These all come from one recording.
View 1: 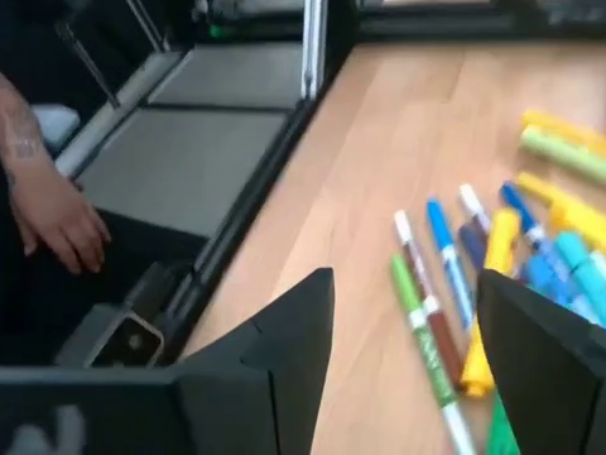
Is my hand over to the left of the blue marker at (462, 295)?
Yes
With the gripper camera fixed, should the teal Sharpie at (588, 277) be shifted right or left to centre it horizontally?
left
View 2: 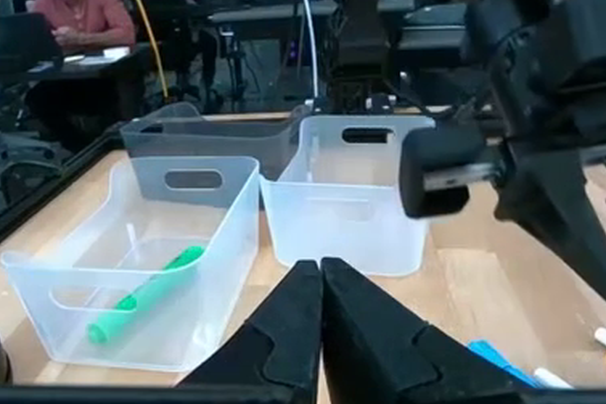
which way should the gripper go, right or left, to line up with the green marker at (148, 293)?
left
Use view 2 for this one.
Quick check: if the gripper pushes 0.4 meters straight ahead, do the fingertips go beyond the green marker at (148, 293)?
Yes
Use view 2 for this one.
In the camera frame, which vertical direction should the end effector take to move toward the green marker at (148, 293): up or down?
down
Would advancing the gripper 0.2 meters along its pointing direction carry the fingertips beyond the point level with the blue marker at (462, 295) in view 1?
Yes
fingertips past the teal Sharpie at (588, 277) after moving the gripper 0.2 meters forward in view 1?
Yes
